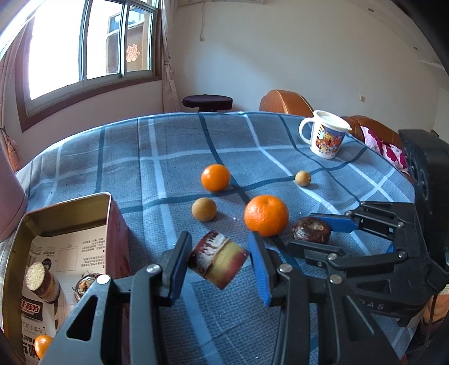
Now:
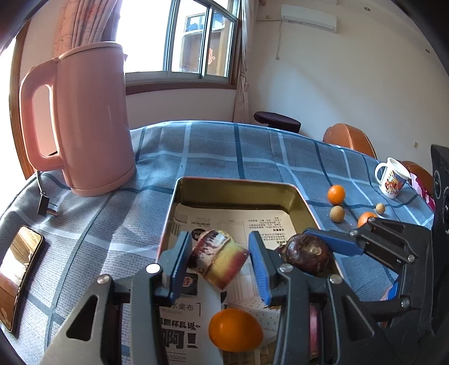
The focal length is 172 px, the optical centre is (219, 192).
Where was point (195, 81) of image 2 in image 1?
[115, 82]
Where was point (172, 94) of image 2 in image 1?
[91, 102]
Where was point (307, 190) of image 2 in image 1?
[170, 182]
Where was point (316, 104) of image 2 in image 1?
[247, 76]
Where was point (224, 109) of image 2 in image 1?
[150, 103]
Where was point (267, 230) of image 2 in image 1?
[96, 251]
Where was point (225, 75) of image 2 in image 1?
[148, 68]
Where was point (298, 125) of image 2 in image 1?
[229, 101]
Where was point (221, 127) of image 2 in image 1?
[88, 136]
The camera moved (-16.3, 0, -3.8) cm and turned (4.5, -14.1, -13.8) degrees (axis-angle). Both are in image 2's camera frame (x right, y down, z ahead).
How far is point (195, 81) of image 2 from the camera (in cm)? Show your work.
Same point in image 1: (115, 82)
Lens distortion: too large to triangulate
Depth: about 133.0 cm
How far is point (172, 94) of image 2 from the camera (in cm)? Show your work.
Same point in image 1: (91, 102)
Lens distortion: too large to triangulate
Depth: about 116.3 cm
